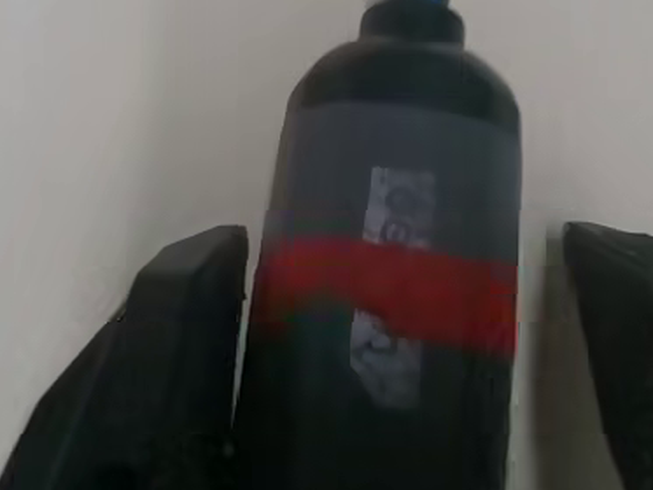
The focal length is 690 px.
Question: Does the camera see the electric screwdriver at (386, 200) at a greater distance than pixel (242, 240)? Return JSON.
Answer: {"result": false}

Question: which of pixel (102, 44) and pixel (552, 252) does the camera see from farther away
Return JSON.
Answer: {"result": "pixel (102, 44)"}

Question: Range to pixel (589, 107)? (Unit: cm) Return JSON.
Answer: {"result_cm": 10.5}

Question: Is pixel (104, 277) farther from the camera than pixel (370, 469), or is it the other way around? Return JSON.
Answer: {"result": "pixel (104, 277)"}

